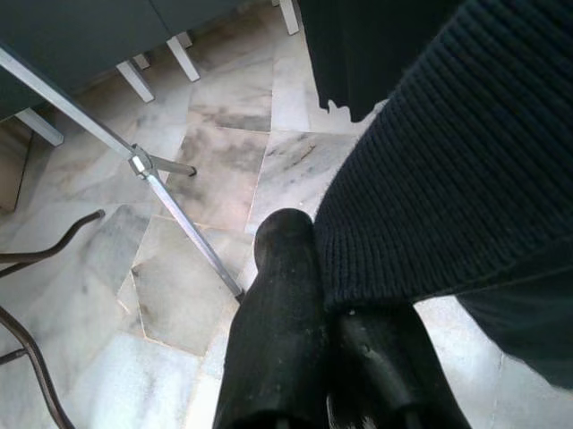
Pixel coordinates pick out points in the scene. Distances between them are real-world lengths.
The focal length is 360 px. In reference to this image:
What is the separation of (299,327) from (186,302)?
857 millimetres

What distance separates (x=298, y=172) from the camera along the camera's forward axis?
93.1cm

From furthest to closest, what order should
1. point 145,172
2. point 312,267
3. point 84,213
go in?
point 84,213 > point 145,172 > point 312,267

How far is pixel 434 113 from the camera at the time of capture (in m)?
0.063

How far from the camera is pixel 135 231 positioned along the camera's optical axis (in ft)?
3.315

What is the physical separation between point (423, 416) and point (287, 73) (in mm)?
1198

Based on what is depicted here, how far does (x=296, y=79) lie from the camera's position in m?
1.120

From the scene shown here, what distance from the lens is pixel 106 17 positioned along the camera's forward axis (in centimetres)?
96.0

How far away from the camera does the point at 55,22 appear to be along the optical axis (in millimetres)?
936

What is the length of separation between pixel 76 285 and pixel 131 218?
23.2 centimetres

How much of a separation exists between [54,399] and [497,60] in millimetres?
966

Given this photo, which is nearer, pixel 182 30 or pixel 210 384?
pixel 210 384

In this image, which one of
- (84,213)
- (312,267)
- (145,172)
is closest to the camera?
(312,267)

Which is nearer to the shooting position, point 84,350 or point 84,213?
point 84,350

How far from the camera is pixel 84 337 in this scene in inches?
35.23

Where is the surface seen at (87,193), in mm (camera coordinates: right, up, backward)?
(-636, 77, -1153)

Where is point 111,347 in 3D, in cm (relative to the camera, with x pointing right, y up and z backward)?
(-41.6, -31.6, -86.1)

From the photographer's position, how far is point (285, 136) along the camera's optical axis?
3.316 feet

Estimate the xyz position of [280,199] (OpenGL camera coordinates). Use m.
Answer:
(-0.007, 0.044, -0.905)

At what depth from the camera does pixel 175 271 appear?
2.983ft

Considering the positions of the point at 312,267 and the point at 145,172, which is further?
the point at 145,172

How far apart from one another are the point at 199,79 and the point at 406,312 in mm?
1355

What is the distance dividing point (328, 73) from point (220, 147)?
411 mm
